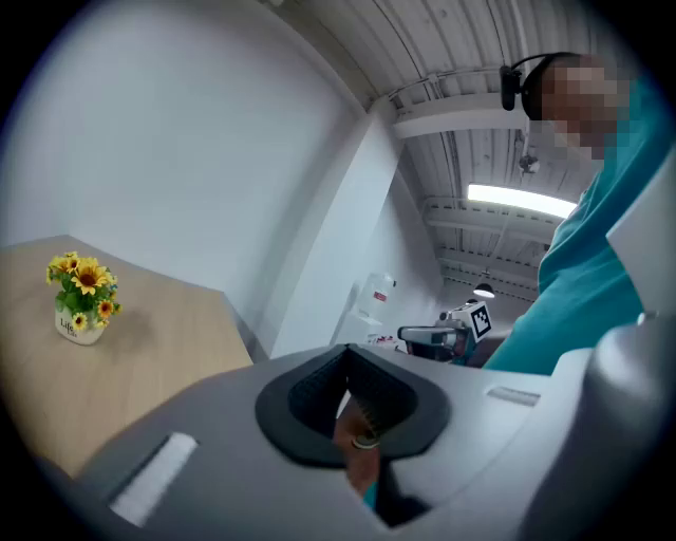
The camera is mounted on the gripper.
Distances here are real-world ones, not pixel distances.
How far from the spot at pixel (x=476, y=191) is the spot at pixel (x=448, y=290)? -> 417.3 centimetres
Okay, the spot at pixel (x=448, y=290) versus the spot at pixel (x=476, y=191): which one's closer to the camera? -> The spot at pixel (x=476, y=191)
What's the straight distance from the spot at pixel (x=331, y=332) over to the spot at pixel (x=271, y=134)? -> 148.2 centimetres
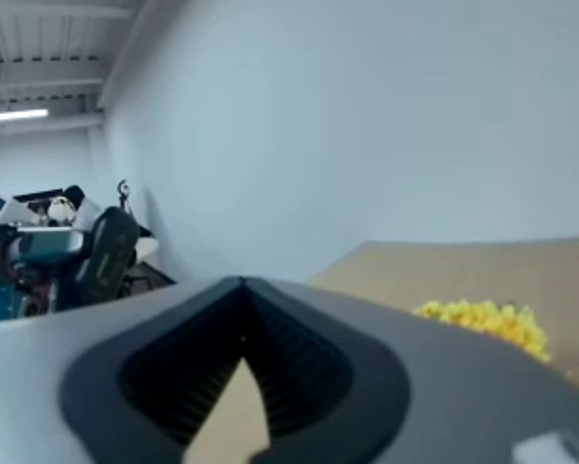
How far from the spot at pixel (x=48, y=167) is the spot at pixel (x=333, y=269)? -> 498.7 centimetres
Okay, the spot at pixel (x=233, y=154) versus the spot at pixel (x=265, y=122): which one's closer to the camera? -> The spot at pixel (x=265, y=122)
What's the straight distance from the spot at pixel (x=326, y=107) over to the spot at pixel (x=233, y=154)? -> 68.4 centimetres
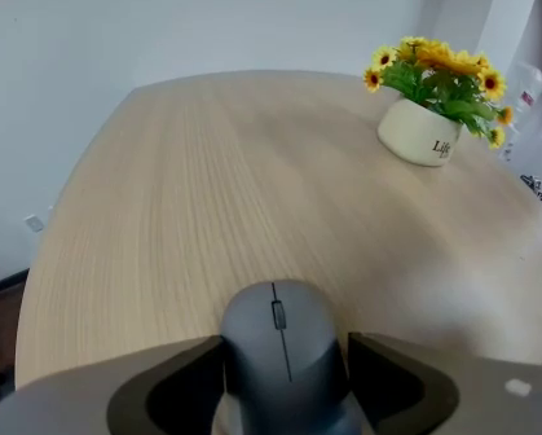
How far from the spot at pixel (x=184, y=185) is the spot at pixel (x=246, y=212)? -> 8.6 centimetres
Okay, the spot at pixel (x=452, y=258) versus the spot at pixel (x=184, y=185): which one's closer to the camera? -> The spot at pixel (x=452, y=258)
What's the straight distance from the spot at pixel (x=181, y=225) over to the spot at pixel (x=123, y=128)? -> 35.4 centimetres
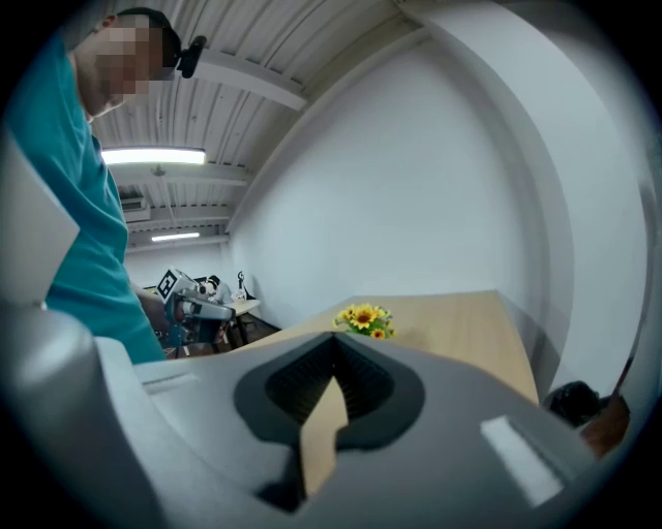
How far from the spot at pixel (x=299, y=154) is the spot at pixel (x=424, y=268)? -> 166.7 centimetres
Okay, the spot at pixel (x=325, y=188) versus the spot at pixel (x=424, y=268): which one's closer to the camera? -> The spot at pixel (x=424, y=268)
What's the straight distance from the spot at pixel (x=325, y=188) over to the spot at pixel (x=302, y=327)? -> 115.1 centimetres
